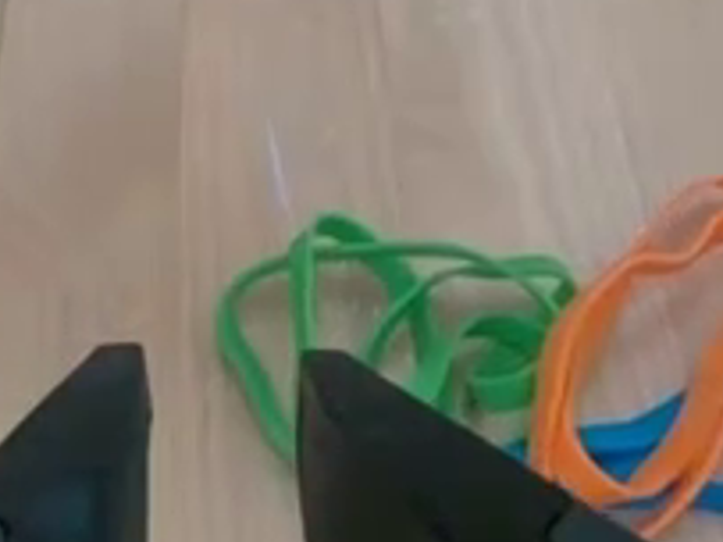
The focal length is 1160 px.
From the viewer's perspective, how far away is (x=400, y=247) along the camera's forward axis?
23.3 cm

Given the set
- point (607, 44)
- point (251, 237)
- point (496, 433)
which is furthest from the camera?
point (607, 44)

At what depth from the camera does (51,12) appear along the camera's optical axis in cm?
28.0

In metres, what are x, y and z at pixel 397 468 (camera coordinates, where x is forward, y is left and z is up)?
(0.082, -0.002, -0.013)

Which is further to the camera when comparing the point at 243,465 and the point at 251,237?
the point at 251,237

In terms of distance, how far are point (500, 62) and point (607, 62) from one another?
0.022m

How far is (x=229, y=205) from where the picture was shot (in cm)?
24.7

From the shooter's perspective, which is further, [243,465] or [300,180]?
[300,180]

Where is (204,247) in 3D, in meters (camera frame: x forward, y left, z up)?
(0.242, 0.033, 0.005)

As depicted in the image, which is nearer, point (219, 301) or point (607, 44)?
point (219, 301)

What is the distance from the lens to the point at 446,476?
8.2 centimetres

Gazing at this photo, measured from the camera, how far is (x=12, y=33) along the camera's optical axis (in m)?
0.277

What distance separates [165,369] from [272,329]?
0.074 feet

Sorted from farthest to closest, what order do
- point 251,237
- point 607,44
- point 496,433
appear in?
point 607,44 > point 251,237 > point 496,433

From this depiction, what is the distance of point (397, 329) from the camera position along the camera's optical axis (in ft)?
0.748

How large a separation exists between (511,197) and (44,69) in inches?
4.47

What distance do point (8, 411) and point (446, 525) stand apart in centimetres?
16.7

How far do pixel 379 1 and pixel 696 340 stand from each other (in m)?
0.105

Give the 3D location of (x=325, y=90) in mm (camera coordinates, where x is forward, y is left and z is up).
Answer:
(261, 9, 41)

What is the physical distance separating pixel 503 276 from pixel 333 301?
33 millimetres

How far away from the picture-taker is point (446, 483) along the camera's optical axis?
81 mm

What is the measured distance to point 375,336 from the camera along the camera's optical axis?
0.224m

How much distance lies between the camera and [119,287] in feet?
0.781
